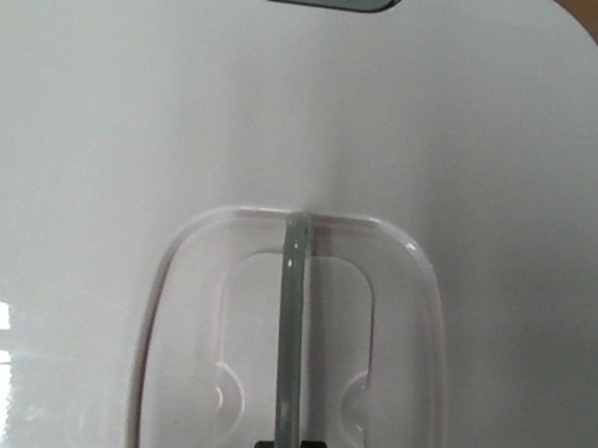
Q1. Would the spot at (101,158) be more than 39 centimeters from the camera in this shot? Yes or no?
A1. no

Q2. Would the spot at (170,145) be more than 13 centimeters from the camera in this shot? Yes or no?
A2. yes

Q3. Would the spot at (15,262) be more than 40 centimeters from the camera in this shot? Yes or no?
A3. no

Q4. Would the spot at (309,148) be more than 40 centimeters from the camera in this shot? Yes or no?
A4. no

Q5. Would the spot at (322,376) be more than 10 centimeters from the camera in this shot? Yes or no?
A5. yes

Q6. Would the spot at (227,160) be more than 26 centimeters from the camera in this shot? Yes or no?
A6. no

